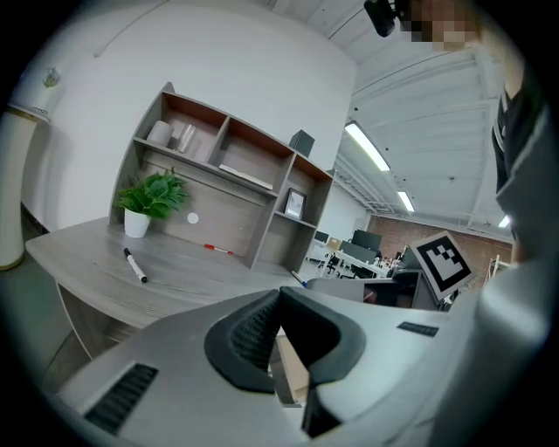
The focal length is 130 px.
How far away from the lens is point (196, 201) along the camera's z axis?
1.761ft

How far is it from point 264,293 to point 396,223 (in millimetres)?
5893

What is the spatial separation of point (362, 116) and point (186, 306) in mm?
2714

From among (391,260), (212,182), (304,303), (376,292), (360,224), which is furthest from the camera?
(360,224)

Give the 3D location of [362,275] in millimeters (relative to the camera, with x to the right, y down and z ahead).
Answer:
(1915, 1252, 2556)

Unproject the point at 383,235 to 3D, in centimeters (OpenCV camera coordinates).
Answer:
(410.5, 58.1, 426.0)

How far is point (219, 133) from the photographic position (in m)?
0.41

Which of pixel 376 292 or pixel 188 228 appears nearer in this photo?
pixel 376 292

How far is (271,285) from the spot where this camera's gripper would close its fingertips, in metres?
0.41

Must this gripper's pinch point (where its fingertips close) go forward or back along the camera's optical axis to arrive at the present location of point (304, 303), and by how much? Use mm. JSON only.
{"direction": "back", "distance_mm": 33}

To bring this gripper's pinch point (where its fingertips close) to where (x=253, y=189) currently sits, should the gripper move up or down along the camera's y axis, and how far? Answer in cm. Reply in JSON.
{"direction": "up", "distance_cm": 18.8}

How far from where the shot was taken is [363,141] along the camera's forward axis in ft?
5.14

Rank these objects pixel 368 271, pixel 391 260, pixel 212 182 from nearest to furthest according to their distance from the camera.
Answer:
pixel 212 182
pixel 391 260
pixel 368 271

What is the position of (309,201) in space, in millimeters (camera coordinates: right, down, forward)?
(188, -111, 750)

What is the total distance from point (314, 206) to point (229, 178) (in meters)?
0.46

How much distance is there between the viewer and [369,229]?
15.882 ft

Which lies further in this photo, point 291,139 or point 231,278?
point 291,139

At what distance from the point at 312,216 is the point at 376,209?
5281 millimetres

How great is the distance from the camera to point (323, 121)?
0.71 metres

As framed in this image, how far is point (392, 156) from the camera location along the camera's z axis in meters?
1.99

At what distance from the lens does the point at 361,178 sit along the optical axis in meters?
3.31

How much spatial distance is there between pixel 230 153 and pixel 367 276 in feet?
10.76

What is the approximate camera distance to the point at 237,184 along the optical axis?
22.58 inches

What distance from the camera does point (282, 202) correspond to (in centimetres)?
69.6

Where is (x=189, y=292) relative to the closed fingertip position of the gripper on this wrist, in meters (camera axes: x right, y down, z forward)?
(-0.225, 0.126, 0.160)

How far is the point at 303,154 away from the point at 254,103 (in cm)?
39.2

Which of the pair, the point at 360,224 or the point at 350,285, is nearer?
the point at 350,285
